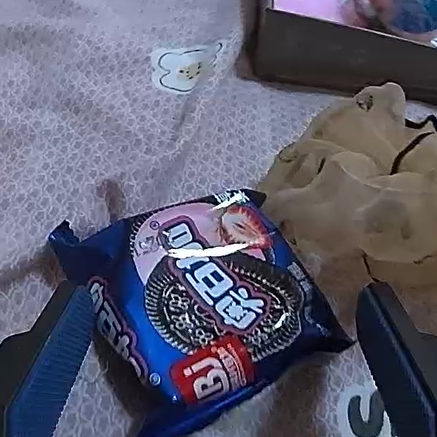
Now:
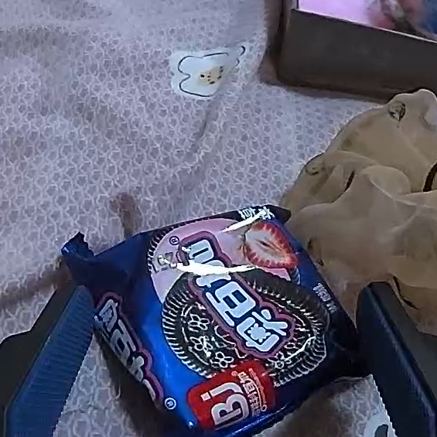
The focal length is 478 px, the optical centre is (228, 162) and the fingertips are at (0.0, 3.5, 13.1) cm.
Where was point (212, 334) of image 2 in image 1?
[192, 313]
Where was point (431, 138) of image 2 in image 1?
[398, 127]
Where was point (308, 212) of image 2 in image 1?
[281, 196]
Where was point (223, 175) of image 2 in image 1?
[202, 164]
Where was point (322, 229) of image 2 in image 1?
[295, 212]
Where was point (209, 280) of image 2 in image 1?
[189, 262]
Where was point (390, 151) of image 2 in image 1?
[360, 140]
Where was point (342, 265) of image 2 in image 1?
[313, 244]
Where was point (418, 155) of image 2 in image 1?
[386, 143]
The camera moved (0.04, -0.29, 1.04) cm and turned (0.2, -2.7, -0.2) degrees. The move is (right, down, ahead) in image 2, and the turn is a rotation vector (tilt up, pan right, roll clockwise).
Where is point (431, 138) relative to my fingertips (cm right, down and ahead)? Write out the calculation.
Match in image 1: (398, 127)
Lens distortion: too large to triangulate
Estimated depth ≈ 13.0 cm
Right of the camera ≈ 5.9 cm
Down from the camera ≈ -0.7 cm
From the fingertips = (right, down, depth) − fingertips = (5.9, -0.7, 13.0) − (0.0, 3.5, 13.1) = (5.9, -4.2, -0.1) cm
Between the fingers? no
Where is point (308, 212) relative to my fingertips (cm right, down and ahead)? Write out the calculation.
Match in image 1: (281, 196)
Lens distortion: small
Without the rotation = (281, 196) rotated by (-0.2, 2.7, 0.2) degrees = (304, 198)
Disparity in y = 198 − 212 = -14 px
Pixels from centre = 198 − 162 = 36 px
Depth = (focal length × move down − pixels from centre × move ahead) / disparity = (478 × (-0.29) − 36 × 1.04) / (-14) = (-138.62 − 37.44) / (-14) = -176.06 / (-14) = 12.6 cm
Right of the camera = (x − centre x) × depth / focal length = (308 − 228) × 12.6 / 478 = 2.1 cm
Down from the camera = (y − centre y) × depth / focal length = (212 − 162) × 12.6 / 478 = 1.3 cm
From the fingertips = (right, down, depth) − fingertips = (2.1, 1.3, 12.6) − (0.0, 3.5, 13.1) = (2.1, -2.2, -0.5) cm
Between the fingers? no
